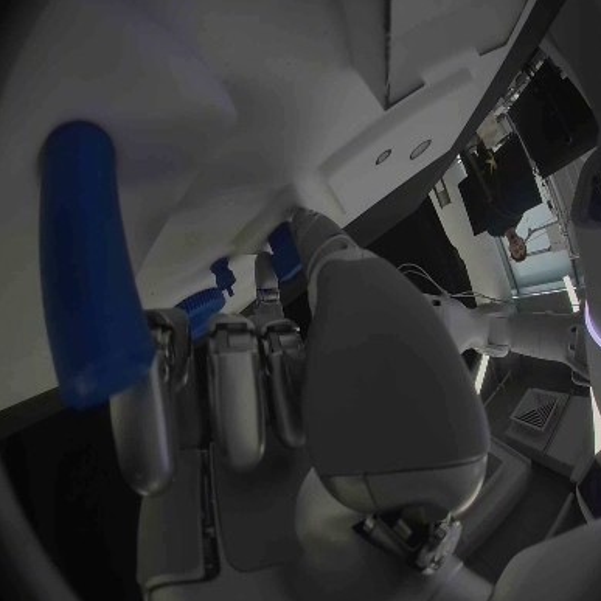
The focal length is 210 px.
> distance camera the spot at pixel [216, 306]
Looking through the camera, the spot at pixel [216, 306] is about 178 mm away.
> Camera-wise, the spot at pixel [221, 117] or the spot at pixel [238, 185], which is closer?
Between the spot at pixel [221, 117] and the spot at pixel [238, 185], the one more in the foreground is the spot at pixel [221, 117].
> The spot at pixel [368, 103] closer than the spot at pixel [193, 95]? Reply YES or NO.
NO.
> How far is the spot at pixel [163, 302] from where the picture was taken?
Measured from the camera, the spot at pixel [163, 302] is 133 mm away.
